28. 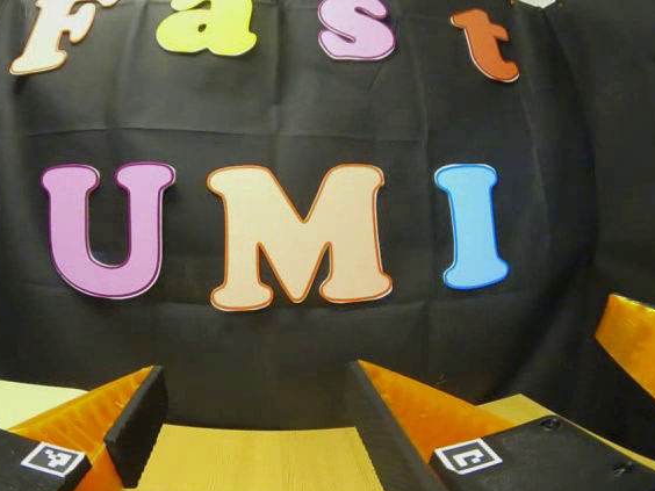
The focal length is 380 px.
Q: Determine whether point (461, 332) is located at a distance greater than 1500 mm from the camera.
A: No
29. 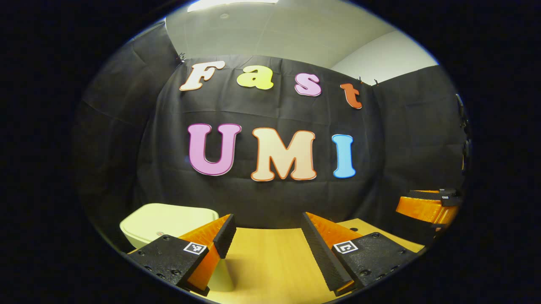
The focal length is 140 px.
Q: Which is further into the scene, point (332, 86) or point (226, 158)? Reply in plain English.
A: Of the pair point (332, 86) and point (226, 158), the one farther out is point (332, 86).
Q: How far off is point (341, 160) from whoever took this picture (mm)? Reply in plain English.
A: The estimated depth of point (341, 160) from the camera is 712 mm.
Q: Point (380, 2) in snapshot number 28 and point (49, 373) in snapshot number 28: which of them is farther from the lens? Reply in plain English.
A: Between point (380, 2) in snapshot number 28 and point (49, 373) in snapshot number 28, the greater distance from the camera belongs to point (380, 2) in snapshot number 28.
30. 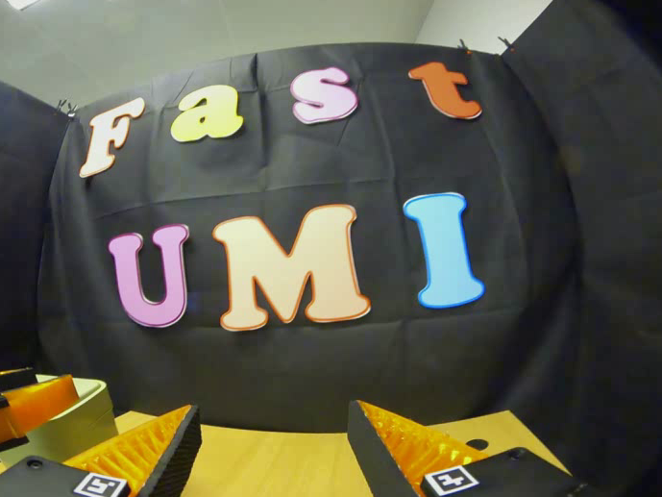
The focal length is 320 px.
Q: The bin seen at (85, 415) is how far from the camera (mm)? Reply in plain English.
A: Looking through the camera, the bin seen at (85, 415) is about 265 mm away.
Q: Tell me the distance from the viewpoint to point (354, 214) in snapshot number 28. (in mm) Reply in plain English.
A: From the look of it, point (354, 214) in snapshot number 28 is 705 mm from the camera.
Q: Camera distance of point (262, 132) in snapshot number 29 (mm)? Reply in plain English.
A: The estimated depth of point (262, 132) in snapshot number 29 from the camera is 687 mm.
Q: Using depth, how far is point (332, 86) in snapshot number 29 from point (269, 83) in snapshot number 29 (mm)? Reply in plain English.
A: The distance separating point (332, 86) in snapshot number 29 and point (269, 83) in snapshot number 29 is roughly 449 mm.
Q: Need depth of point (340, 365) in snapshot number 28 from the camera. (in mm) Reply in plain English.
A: Seen from the camera, point (340, 365) in snapshot number 28 lies at a depth of 714 mm.
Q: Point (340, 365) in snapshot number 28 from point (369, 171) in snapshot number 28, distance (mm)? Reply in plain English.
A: Measured in 3D, the distance from point (340, 365) in snapshot number 28 to point (369, 171) in snapshot number 28 is 439 mm.
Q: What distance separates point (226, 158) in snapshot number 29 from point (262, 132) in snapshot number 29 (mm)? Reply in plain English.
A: A straight line from point (226, 158) in snapshot number 29 to point (262, 132) in snapshot number 29 would be 238 mm long.
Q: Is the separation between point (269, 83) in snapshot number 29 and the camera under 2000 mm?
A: Yes
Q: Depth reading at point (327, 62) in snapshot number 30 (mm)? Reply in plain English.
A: From where the picture was taken, point (327, 62) in snapshot number 30 is about 868 mm away.
